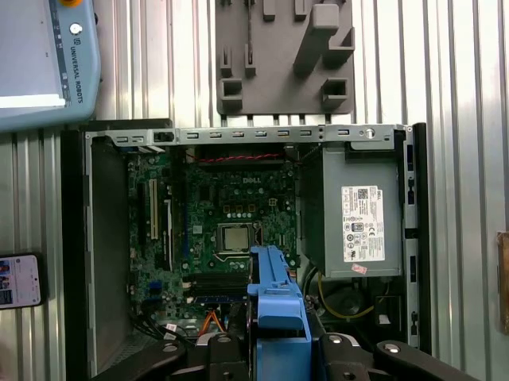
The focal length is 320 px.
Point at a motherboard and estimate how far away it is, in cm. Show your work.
Location: (199, 214)
Edges: (130, 237), (296, 235)
Size in the image = √((296 − 130)² + (237 − 235)²) = 166 px
Actual size ≈ 24.1 cm
Distance from the camera = focal length × actual size ÷ size in the image = 320 × 24.1 ÷ 166 = 46.5 cm
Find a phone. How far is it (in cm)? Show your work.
Location: (20, 271)
Edges: (17, 255), (22, 306)
Size in the image = √((22 − 17)² + (306 − 255)²) = 51 px
Actual size ≈ 7.5 cm
Distance from the camera = focal length × actual size ÷ size in the image = 320 × 7.5 ÷ 51 = 47.1 cm
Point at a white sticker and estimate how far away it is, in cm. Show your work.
Location: (361, 202)
Edges: (361, 186), (364, 261)
Size in the image = √((364 − 361)² + (261 − 186)²) = 75 px
Actual size ≈ 7.7 cm
Distance from the camera = focal length × actual size ÷ size in the image = 320 × 7.7 ÷ 75 = 32.9 cm
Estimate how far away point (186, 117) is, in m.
0.473
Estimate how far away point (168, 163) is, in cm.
45.9
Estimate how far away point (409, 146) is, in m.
0.314
